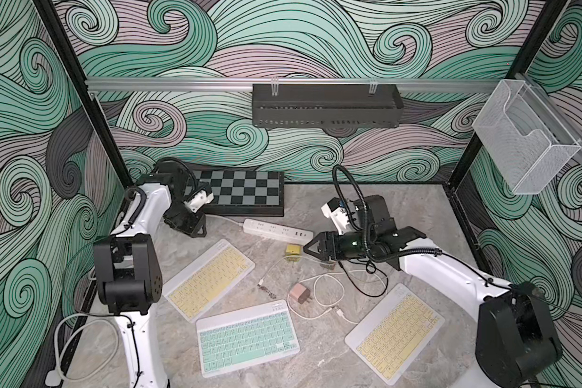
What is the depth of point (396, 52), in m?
0.922
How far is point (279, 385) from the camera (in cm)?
81.1
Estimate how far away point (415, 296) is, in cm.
95.3
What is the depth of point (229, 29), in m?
0.877
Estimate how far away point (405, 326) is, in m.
0.893
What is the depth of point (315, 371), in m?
0.832
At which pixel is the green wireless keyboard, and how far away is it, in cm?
(231, 339), 87.7 cm
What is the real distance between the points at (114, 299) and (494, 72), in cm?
110.9
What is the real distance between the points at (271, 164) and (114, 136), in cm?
52.8
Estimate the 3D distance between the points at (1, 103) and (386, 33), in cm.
90.0
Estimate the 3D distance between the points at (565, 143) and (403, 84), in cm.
40.6
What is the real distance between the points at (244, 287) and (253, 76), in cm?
60.1
